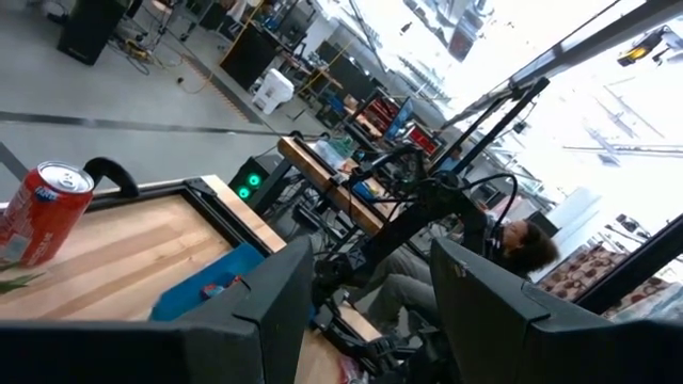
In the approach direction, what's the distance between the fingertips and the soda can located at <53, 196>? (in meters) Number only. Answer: 0.258
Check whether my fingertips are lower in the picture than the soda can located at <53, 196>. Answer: yes
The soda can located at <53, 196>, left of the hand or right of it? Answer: left
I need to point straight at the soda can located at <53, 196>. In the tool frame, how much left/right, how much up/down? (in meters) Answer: left 0.332, down 0.076
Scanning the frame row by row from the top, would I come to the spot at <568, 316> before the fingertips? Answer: no
